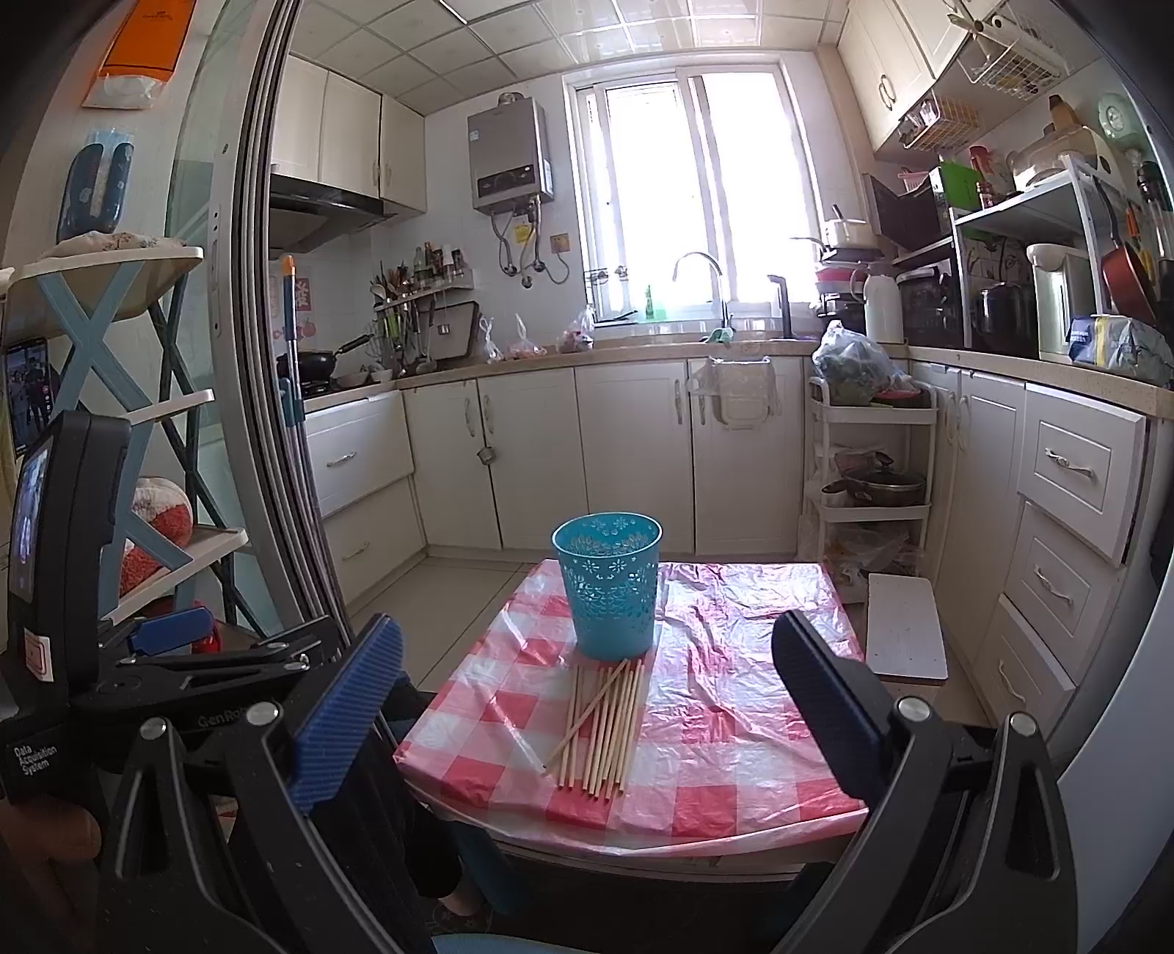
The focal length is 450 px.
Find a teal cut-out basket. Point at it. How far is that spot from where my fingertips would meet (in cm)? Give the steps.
Where the fingertips would meet: at (590, 614), depth ≈ 12.9 cm
Teal cut-out basket: at (601, 594), depth ≈ 49.5 cm
Ahead = object depth - fingertip depth = 49.5 - 12.9 = 36.6 cm
Right of the fingertips ≈ 1.5 cm
Down from the fingertips ≈ 8.0 cm
Total distance = sqrt(ahead^2 + right^2 + down^2) = sqrt(36.6^2 + 1.5^2 + 8.0^2) = 37.5 cm
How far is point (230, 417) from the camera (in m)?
0.447
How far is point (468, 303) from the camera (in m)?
1.969
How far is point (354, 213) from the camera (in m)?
1.376
